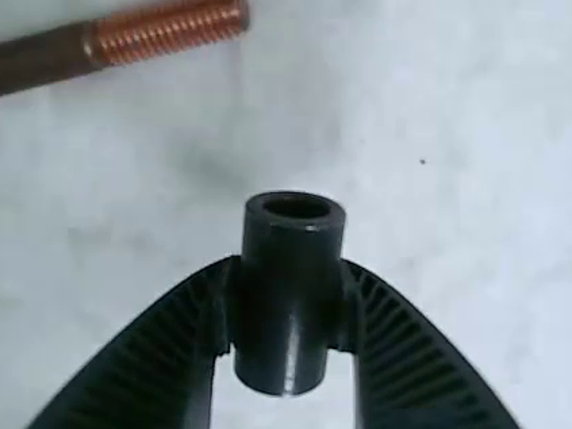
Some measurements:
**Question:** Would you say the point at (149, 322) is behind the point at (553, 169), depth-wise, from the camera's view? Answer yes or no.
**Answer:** no

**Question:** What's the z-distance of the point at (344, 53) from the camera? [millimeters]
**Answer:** roughly 137mm

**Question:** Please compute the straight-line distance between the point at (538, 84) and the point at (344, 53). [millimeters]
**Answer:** roughly 44mm

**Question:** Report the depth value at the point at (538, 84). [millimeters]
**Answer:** roughly 135mm

